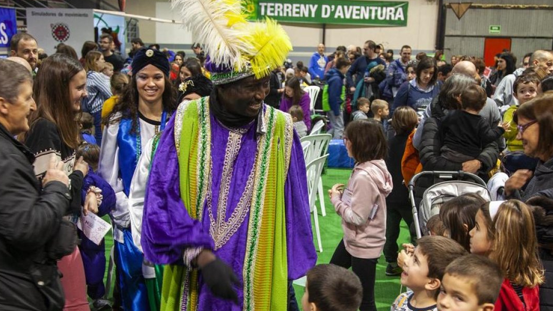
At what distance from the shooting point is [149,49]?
330 centimetres

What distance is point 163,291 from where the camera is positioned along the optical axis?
8.00 feet

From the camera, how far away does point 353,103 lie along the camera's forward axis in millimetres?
11580

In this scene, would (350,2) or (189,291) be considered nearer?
(189,291)

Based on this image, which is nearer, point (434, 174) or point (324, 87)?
point (434, 174)

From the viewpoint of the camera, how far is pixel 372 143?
12.2 ft

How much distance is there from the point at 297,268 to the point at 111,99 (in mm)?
1980

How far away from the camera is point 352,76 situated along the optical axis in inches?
484

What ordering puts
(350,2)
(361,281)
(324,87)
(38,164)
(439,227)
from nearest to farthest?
(38,164), (439,227), (361,281), (324,87), (350,2)

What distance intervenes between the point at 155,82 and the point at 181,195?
1.16m

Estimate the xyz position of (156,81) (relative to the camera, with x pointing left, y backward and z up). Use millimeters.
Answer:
(667, -3308, 413)

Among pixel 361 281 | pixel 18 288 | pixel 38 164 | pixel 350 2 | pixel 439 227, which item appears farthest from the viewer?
pixel 350 2

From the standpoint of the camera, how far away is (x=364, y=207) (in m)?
3.64

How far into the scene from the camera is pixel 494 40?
20658 mm

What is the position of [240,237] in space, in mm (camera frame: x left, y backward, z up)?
(141, -2335, -324)

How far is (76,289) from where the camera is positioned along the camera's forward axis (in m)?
2.90

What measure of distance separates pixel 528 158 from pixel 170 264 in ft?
7.54

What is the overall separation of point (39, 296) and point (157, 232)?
0.50 meters

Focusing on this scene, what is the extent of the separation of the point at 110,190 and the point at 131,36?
58.9 ft

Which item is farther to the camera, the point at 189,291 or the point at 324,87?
the point at 324,87

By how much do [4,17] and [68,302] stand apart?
31.1 feet

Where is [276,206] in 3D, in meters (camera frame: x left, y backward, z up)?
(0.00, -2.37, -0.20)

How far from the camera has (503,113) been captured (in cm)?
578
